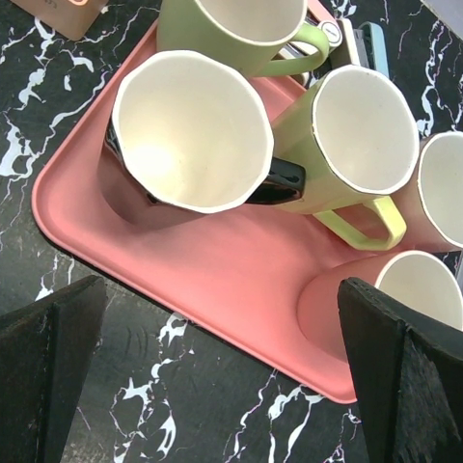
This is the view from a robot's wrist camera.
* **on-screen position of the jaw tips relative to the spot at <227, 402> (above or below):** above
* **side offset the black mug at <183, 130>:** left by 0.021 meters
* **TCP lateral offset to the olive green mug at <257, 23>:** right by 0.021 meters
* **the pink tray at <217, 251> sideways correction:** left by 0.009 meters
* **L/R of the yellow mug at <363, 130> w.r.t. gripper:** right
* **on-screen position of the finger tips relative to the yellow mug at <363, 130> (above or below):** below
